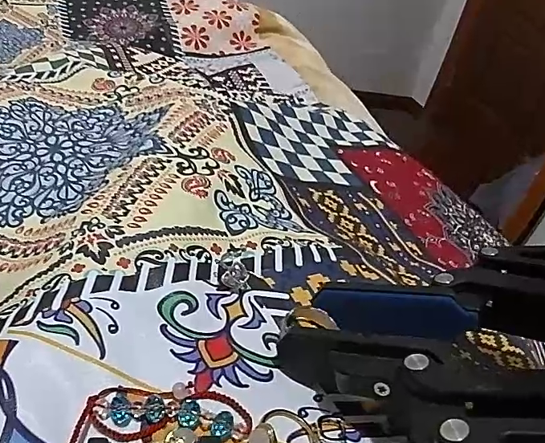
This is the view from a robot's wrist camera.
In this image, is the point at (225, 258) over 17 inches away from the camera?
[A] No [B] Yes
A
Which has the lower depth value, the point at (192, 200) or the point at (137, 283)?
[A] the point at (192, 200) [B] the point at (137, 283)
B
Tell me the distance from the viewpoint to the point at (437, 32).
[A] 82.2 inches [B] 225.4 inches [C] 373.3 inches [D] 136.1 inches
A
What depth does the camera see the point at (24, 358) at?
[A] 5.1 inches [B] 10.6 inches [C] 21.9 inches [D] 45.3 inches
A
How far is the point at (315, 286) from me, looking through this camera?
[A] 3.2 inches [B] 7.8 inches [C] 5.0 inches
B
Estimate the distance from the camera to the point at (509, 100).
[A] 43.8 inches [B] 27.4 inches [C] 70.1 inches
C
